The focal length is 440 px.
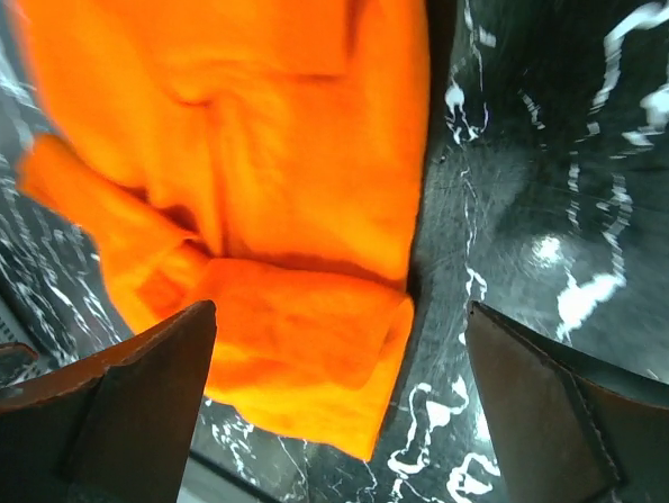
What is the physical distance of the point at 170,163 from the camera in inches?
7.48

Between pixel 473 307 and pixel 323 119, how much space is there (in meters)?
0.081

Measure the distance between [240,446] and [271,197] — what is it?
31.3 cm

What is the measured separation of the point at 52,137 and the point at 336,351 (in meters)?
0.185

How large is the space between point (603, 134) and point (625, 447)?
92mm

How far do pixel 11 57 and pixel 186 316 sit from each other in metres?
0.216

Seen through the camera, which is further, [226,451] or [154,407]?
[226,451]

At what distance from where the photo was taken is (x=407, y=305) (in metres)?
0.183

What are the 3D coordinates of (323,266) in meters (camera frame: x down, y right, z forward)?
(0.006, -0.005, 0.195)

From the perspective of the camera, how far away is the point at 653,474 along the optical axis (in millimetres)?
59

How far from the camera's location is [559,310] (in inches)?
6.35

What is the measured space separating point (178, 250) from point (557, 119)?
7.02 inches

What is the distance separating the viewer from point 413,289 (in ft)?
0.630

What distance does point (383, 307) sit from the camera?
185mm

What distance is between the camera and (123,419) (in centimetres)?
8.9

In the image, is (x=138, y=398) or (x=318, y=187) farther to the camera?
(x=318, y=187)

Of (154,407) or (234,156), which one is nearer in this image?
(154,407)

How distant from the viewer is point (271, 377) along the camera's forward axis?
0.768ft

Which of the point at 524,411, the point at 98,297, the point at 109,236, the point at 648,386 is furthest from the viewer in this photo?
the point at 98,297

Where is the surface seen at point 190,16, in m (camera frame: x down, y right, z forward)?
(-0.075, -0.046, 0.141)

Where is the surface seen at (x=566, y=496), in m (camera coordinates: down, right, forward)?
(0.047, 0.044, 0.082)

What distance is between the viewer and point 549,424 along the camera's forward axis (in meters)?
0.088

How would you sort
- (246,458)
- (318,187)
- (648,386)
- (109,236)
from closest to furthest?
(648,386)
(318,187)
(109,236)
(246,458)
